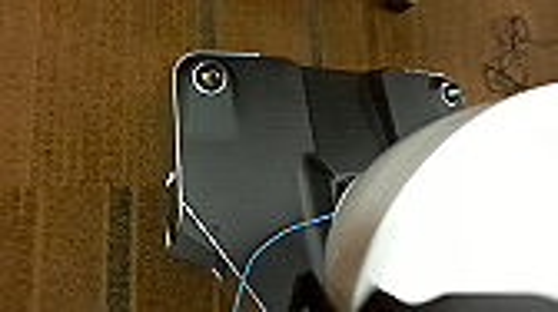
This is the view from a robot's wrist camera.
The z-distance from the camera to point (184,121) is 17.8 inches.
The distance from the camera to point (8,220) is 23.2 inches.
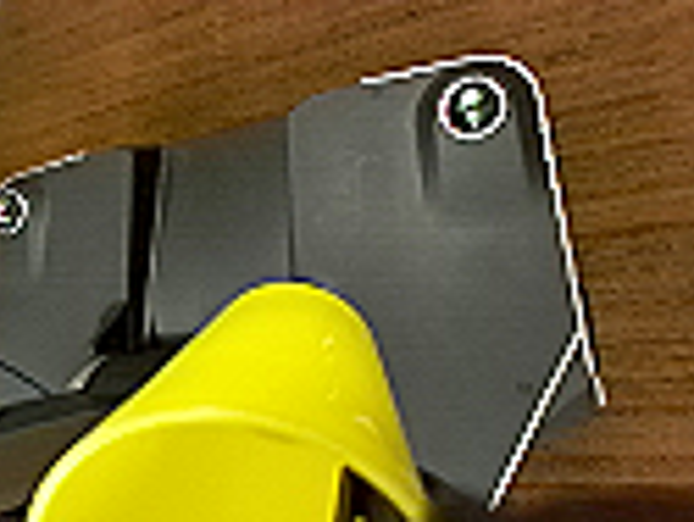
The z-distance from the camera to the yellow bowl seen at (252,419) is 3.3 inches.
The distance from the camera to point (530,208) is 16.2 inches.
